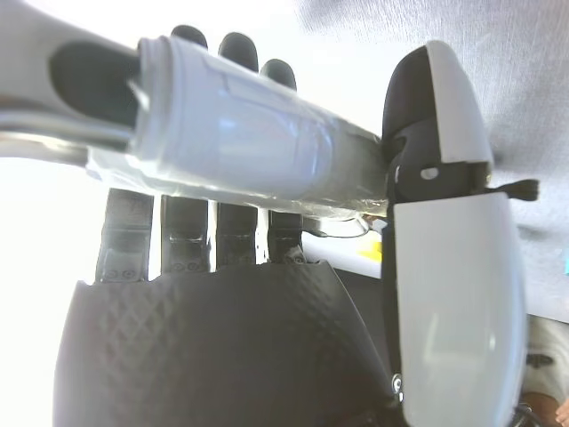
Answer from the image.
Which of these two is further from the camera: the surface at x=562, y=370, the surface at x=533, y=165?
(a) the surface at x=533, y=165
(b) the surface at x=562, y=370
b
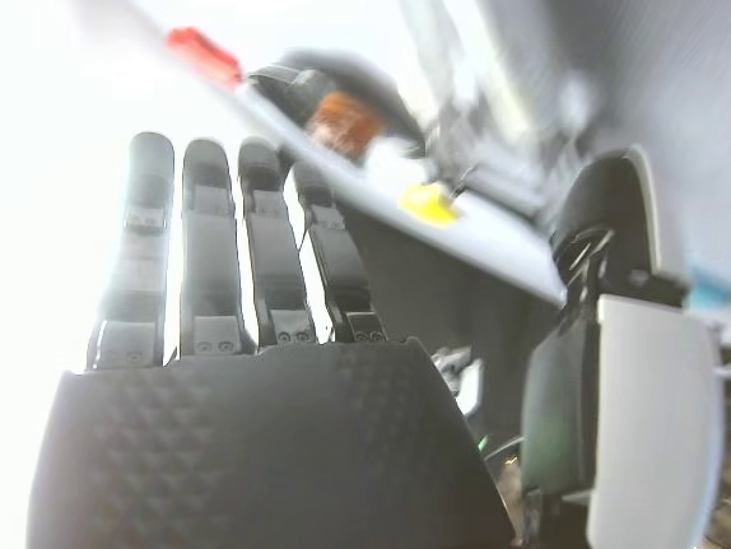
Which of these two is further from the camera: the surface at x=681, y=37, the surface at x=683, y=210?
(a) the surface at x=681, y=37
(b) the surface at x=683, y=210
b
